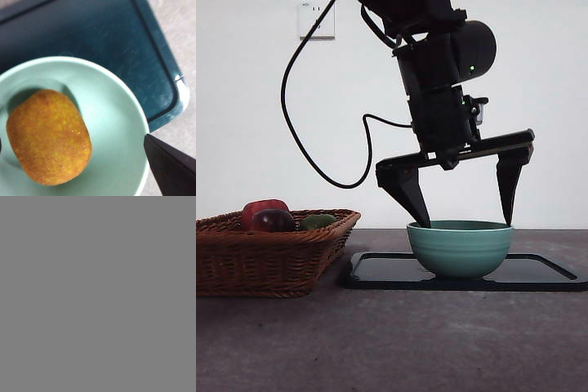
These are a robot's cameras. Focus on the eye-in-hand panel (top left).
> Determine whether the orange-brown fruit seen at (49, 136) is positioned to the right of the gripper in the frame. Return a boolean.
False
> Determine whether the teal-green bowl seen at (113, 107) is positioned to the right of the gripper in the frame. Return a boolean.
True
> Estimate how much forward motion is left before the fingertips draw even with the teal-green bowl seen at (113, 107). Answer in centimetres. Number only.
4.2
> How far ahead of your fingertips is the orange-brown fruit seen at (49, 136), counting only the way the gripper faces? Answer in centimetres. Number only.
1.2
